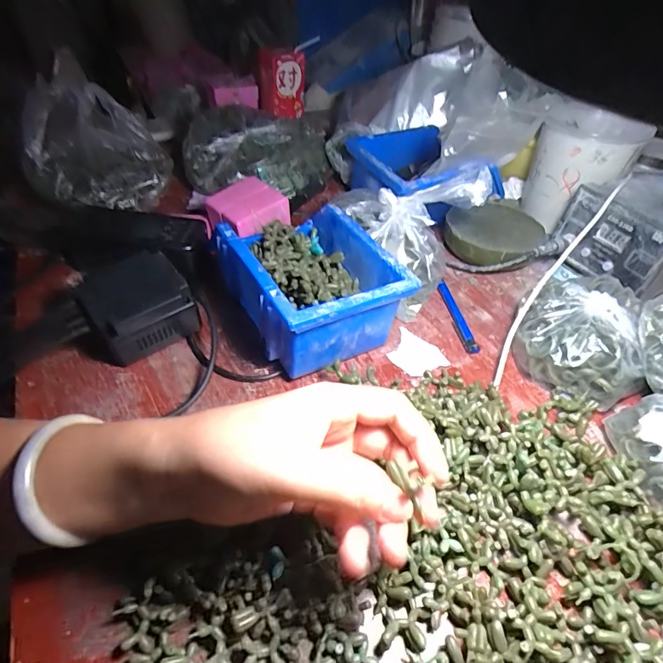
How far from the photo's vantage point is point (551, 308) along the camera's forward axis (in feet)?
1.265

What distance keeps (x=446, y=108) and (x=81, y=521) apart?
592 millimetres

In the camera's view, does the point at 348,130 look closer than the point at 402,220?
No

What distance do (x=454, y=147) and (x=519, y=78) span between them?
243mm

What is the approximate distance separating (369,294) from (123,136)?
0.405 m

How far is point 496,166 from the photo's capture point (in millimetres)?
520

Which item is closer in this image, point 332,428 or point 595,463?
point 332,428

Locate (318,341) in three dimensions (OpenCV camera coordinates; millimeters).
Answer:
(-11, 8, 344)

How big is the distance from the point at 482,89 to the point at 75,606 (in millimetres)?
645

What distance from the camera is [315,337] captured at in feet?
1.106

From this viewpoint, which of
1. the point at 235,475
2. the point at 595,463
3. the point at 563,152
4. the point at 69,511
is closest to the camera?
the point at 235,475

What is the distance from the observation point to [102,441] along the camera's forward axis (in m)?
0.220

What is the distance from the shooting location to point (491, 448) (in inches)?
12.21

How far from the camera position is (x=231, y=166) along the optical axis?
0.547 metres

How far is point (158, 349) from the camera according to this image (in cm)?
38.4

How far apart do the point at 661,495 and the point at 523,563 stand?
0.381ft

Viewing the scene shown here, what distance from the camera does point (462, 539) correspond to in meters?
0.267

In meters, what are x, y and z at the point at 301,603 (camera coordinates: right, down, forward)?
(-0.017, 0.153, 0.244)

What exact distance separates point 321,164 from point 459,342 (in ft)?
1.087

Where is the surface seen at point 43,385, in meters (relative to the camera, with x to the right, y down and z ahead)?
(-0.235, 0.044, 0.353)

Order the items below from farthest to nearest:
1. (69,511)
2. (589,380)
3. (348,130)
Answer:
(348,130) → (589,380) → (69,511)

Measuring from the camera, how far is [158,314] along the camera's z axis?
0.354 m

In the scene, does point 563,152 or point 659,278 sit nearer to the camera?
point 659,278
